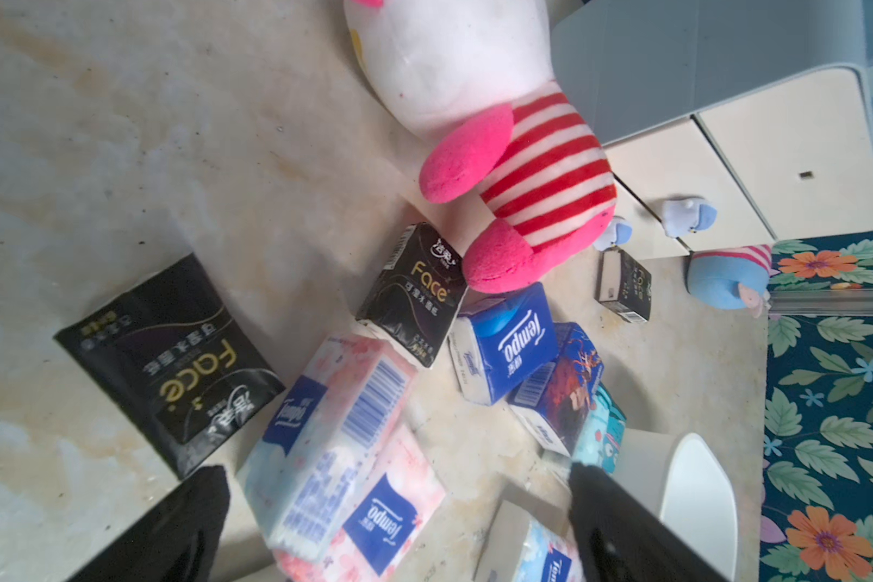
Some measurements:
Once the picture is given a quarter turn to the left, is the black packet at pixel <162, 346> positioned lower or higher than the pink striped plush toy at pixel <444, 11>?
A) lower
B) higher
A) lower
If someone pokes the left side of the black packet at pixel <162, 346> from the camera's perspective, does it slide farther or closer with respect to the pink striped plush toy?
A) closer
B) farther
A) closer
If you pan a magnifier downward starting at the photo's top edge, which of the black packet at pixel <162, 346> or the pink striped plush toy does it pass over first?
A) the black packet
B) the pink striped plush toy
B) the pink striped plush toy
